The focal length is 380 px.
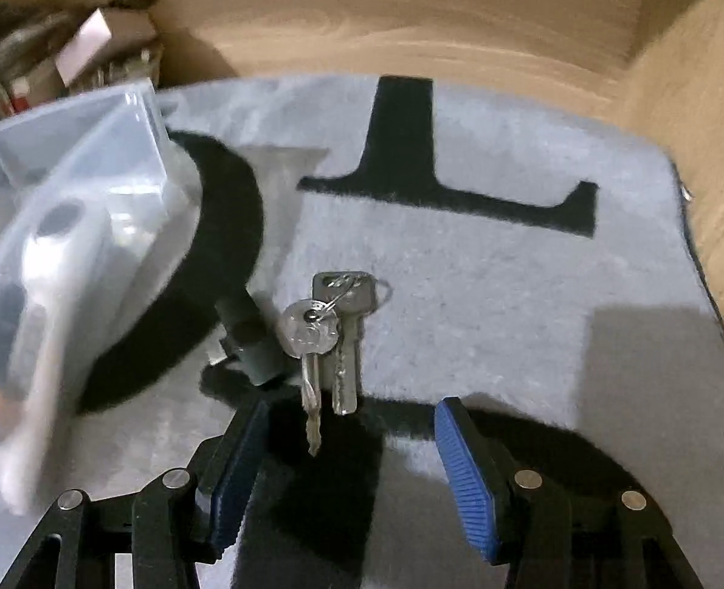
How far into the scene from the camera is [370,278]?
0.159 meters

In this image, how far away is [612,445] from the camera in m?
0.114

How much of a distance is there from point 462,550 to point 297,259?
13.4 cm

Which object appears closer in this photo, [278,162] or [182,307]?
[182,307]

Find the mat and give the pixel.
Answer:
(481, 289)

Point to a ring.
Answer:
(337, 297)

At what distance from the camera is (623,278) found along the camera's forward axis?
0.160 m

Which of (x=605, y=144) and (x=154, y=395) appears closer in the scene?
(x=154, y=395)

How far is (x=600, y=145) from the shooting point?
20.3 centimetres

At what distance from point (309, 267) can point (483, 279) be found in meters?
0.077

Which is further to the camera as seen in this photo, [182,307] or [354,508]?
[182,307]

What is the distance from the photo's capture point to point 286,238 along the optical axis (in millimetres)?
173

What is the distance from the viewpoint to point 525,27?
0.235 metres

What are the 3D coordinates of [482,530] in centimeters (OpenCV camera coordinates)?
(2.6, 5.0, 6.6)

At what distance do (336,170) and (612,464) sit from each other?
0.642 ft

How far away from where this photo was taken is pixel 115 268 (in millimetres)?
152

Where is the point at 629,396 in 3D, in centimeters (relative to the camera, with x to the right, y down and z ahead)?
(11.4, 4.1, 12.5)

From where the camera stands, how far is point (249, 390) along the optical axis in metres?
0.130
